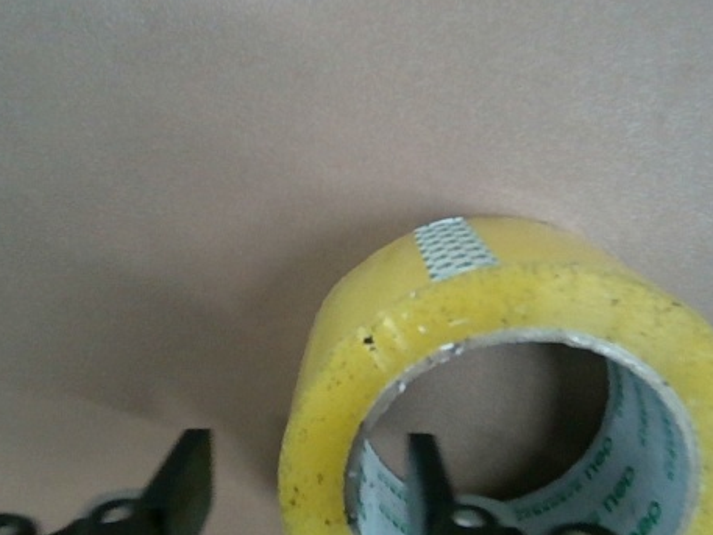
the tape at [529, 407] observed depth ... 18.3 centimeters
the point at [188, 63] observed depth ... 15.8 centimeters
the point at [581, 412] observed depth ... 18.3 centimeters
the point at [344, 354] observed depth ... 12.9 centimeters
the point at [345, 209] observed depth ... 16.8 centimeters
